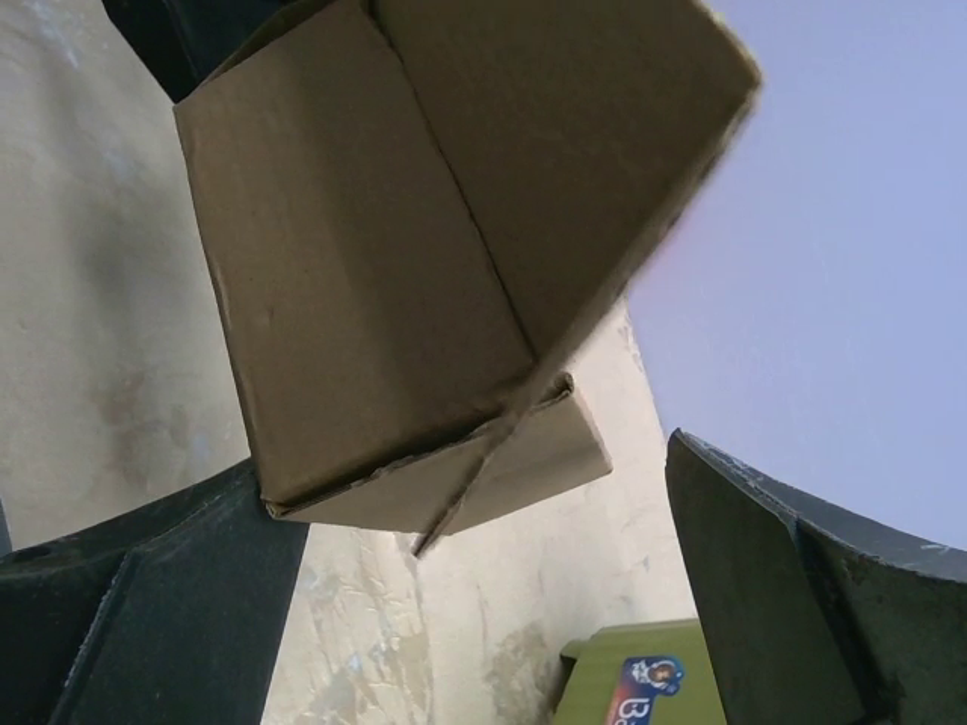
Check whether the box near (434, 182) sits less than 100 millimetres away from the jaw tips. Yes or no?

yes

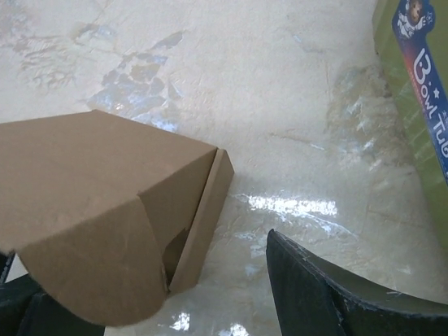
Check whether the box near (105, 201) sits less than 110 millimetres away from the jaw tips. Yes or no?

yes

